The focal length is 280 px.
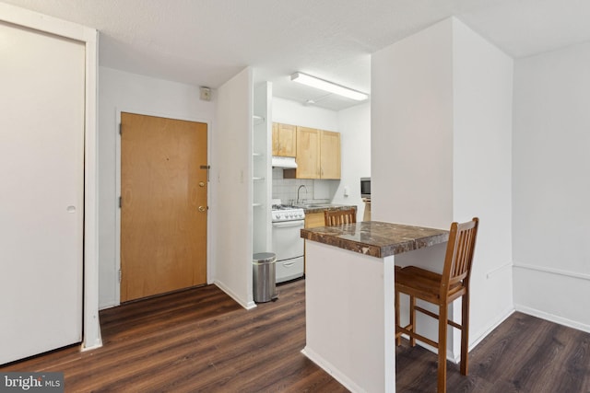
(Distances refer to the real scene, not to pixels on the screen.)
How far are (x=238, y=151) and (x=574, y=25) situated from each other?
9.81ft

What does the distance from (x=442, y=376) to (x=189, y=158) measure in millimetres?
3130

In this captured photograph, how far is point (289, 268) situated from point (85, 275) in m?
2.11

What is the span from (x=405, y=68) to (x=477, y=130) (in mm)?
752

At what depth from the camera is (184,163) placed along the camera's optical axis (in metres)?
3.33

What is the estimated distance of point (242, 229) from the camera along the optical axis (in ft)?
9.68

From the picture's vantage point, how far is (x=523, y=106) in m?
2.69

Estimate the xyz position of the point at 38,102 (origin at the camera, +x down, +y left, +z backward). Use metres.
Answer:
(-0.67, 1.83, -2.00)

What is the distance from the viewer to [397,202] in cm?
229

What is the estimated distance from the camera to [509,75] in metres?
2.68

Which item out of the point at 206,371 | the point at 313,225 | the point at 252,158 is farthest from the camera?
the point at 313,225

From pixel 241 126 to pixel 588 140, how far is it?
3125 millimetres

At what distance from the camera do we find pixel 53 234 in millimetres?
2051

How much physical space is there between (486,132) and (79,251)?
11.1 feet

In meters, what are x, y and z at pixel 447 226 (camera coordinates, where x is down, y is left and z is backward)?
(0.22, -1.08, -1.98)

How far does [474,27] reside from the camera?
6.97 feet

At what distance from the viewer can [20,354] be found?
77.0 inches

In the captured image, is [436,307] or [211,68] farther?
[211,68]

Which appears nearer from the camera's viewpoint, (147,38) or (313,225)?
(147,38)

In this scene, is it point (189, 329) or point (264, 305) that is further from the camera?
point (264, 305)

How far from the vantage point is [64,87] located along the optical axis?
6.86ft

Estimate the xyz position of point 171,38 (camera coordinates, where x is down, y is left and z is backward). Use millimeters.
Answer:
(-1305, 1013, -2303)

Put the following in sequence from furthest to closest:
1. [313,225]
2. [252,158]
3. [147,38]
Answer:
[313,225], [252,158], [147,38]
